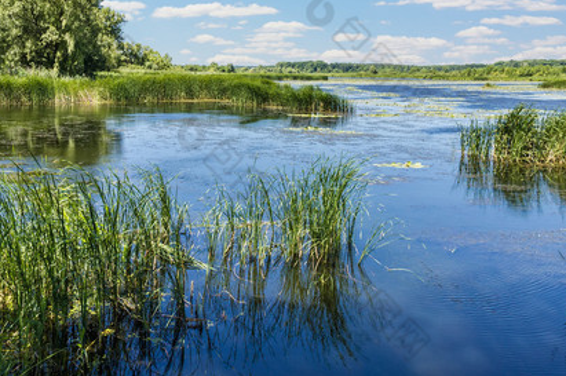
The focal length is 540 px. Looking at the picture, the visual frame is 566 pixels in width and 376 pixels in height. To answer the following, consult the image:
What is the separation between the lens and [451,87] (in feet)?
213

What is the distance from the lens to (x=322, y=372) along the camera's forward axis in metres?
4.10

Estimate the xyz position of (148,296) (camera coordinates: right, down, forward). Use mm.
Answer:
(-1150, 925, 4511)

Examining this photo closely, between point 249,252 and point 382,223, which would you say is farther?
point 382,223

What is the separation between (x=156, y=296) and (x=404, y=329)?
2.18 meters

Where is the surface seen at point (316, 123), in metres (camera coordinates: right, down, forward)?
(1.30, -2.60, 21.53)

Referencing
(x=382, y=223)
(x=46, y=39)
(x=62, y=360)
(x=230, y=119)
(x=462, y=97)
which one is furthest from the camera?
(x=462, y=97)

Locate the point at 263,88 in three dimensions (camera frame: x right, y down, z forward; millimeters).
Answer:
(-1068, -5402, 28936)

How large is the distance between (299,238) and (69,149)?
31.5 ft

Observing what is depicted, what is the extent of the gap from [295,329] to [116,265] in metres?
1.63

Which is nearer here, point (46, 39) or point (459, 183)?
point (459, 183)

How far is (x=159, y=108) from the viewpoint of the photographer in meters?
27.7

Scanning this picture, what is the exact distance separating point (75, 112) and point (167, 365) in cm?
2242

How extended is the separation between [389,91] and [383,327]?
5136cm

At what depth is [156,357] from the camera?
13.2 ft

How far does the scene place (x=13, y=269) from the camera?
3.67 metres

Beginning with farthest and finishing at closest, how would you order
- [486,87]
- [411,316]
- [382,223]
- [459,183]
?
1. [486,87]
2. [459,183]
3. [382,223]
4. [411,316]

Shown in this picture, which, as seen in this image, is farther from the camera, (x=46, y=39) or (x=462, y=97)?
(x=462, y=97)

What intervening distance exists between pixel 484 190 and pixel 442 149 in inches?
191

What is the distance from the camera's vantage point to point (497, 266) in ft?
21.4

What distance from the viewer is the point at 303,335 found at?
462 centimetres

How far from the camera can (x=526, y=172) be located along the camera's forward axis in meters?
12.4

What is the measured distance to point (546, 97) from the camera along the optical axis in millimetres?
40680
